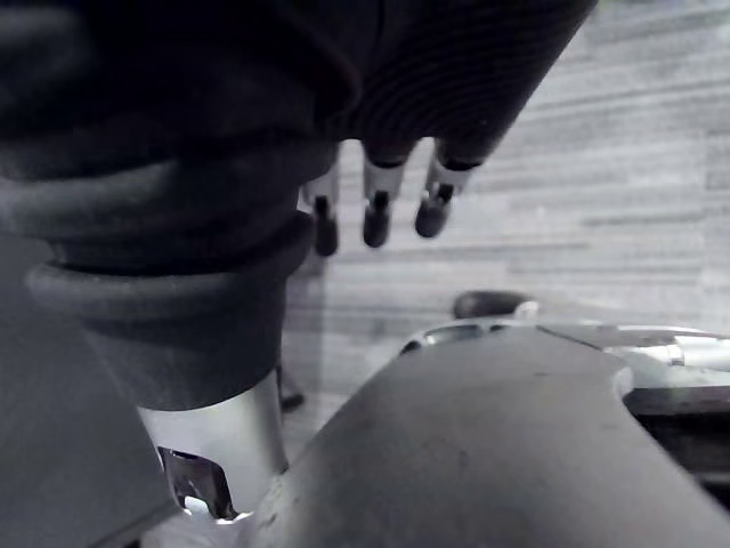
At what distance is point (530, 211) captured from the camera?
0.524m

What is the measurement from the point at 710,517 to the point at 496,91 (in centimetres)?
9.8

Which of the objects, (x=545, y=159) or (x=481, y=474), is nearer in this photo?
(x=481, y=474)

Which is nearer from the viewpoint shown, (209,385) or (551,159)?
(209,385)

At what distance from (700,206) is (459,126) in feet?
1.793

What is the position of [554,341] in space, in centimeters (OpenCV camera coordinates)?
(7.5, 2.0, 12.9)

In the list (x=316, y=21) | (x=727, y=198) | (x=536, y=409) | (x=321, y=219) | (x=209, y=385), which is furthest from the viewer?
(x=727, y=198)

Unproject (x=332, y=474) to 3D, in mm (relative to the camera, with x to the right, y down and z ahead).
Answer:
(-6, 47, 88)

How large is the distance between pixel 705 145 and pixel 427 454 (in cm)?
60.5

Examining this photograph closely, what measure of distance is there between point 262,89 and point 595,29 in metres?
0.685

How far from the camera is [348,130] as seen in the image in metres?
0.080

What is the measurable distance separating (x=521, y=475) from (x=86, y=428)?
0.338 metres

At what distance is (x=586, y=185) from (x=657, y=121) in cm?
11.6

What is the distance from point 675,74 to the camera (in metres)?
0.456

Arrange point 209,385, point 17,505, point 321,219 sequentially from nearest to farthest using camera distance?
1. point 209,385
2. point 321,219
3. point 17,505

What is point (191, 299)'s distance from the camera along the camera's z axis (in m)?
0.052

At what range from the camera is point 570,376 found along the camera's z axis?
10.1 cm

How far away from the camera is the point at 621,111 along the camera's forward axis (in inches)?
18.97

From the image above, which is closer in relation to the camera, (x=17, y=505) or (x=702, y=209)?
(x=17, y=505)

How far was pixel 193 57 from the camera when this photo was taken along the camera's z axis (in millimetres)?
37

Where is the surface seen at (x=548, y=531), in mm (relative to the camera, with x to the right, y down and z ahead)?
(37, 46, 65)

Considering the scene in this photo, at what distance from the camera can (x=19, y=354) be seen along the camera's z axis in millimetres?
242

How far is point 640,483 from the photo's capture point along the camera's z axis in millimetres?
72
